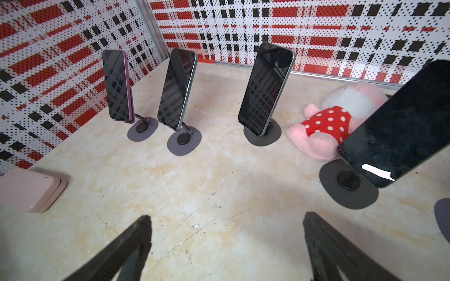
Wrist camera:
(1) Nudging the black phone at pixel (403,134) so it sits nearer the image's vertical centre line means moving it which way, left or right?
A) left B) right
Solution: A
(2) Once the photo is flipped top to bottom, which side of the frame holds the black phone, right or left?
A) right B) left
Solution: A
